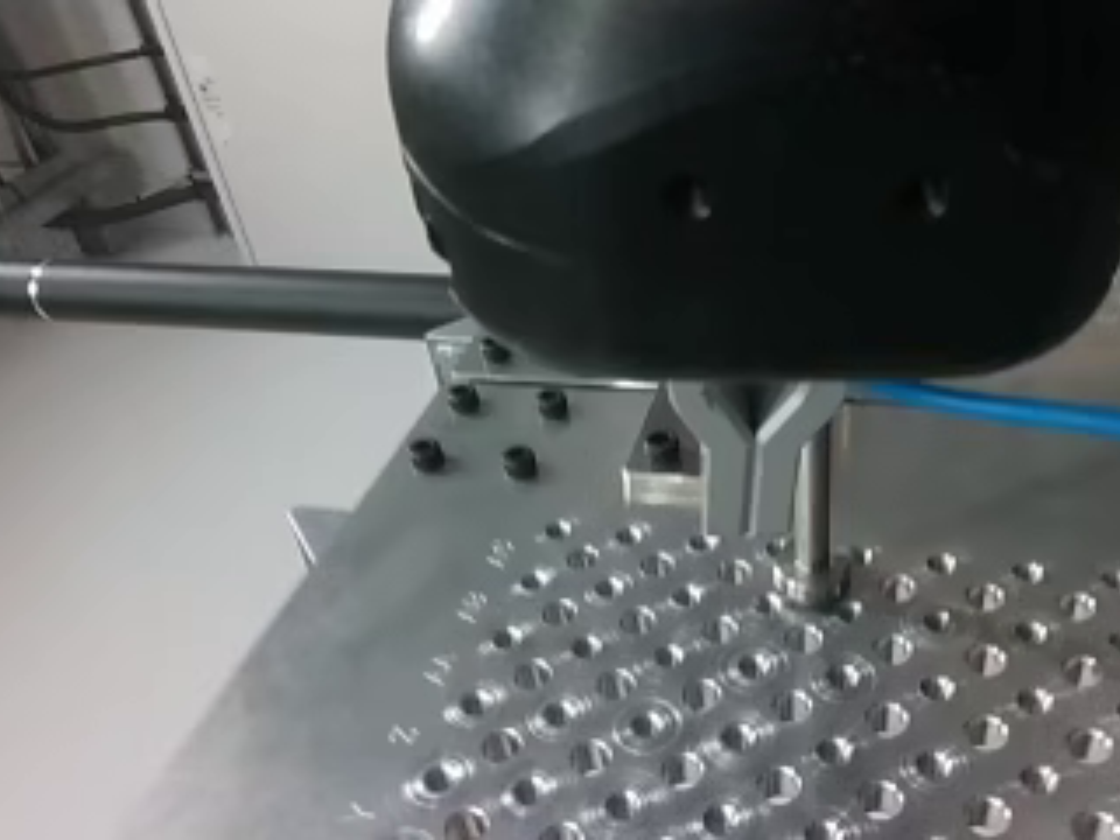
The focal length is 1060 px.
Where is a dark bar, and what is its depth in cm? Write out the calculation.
Location: (362, 306)
Endpoints: (185, 322), (188, 266)
Apparent size = √((188 - 185)² + (322 - 266)²) = 56 px
Physical size ≈ 2.6 cm
Distance = focal length · physical size / apparent size = 1060 · 2.6 / 56 = 49.2 cm
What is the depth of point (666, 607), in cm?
26.0
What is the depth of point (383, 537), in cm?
29.3
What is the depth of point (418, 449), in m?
0.318
